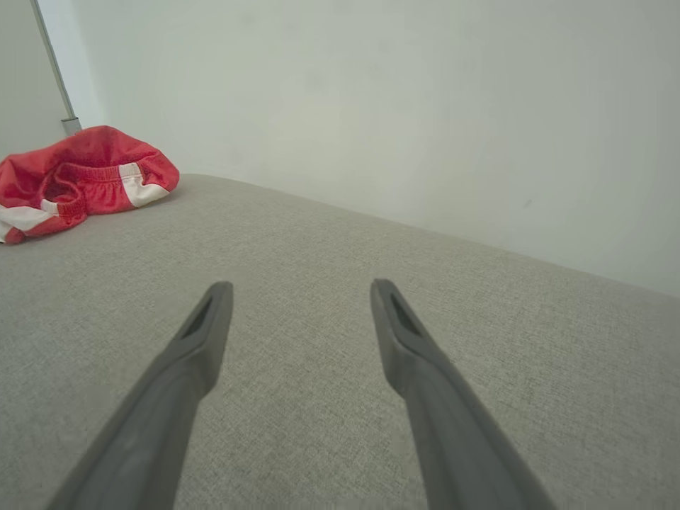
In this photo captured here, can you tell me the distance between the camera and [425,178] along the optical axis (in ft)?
1.593

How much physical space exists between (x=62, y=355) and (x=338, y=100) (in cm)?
46.1

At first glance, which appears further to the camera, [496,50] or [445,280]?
[496,50]

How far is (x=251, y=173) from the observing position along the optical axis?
68.9 centimetres

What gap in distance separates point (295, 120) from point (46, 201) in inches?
14.68

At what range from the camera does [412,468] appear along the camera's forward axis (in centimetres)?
13.8

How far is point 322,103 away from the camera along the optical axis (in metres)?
0.528

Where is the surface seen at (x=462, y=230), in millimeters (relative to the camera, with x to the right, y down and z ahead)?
(165, -33, 486)

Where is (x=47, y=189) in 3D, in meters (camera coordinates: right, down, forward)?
(-0.322, -0.072, 0.349)

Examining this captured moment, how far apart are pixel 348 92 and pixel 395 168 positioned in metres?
0.127

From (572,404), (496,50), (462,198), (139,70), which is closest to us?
(572,404)

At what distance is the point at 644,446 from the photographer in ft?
0.485

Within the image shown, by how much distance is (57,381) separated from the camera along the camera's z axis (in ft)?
0.554

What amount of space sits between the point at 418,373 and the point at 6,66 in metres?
1.193

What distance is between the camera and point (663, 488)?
13.3cm

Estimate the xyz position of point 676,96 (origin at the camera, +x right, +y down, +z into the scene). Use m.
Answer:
(0.301, -0.142, 0.317)

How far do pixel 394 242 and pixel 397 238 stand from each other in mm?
10

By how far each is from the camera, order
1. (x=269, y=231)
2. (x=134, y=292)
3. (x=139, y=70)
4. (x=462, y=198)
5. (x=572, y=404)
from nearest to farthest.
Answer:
1. (x=572, y=404)
2. (x=134, y=292)
3. (x=269, y=231)
4. (x=462, y=198)
5. (x=139, y=70)

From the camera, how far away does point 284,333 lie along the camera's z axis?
0.198m

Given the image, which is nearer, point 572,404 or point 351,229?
point 572,404

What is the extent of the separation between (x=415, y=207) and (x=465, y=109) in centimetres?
14.3

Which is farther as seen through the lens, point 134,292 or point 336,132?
point 336,132

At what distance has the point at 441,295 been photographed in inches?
9.35
